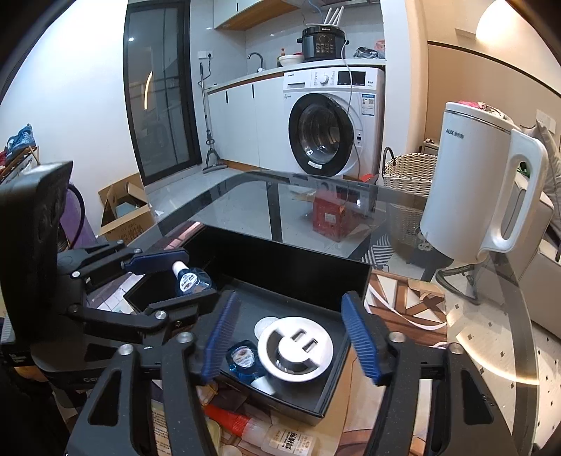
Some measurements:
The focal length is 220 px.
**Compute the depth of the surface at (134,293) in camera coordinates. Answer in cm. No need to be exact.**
15 cm from the camera.

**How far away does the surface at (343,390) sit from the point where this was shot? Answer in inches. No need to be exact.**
I'd say 6 in.

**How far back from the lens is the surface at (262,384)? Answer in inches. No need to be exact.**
6 in, roughly.

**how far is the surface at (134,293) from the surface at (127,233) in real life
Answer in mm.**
Looks like 1132 mm.

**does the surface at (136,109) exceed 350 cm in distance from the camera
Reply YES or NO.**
NO

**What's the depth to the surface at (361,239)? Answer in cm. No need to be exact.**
Around 35 cm.

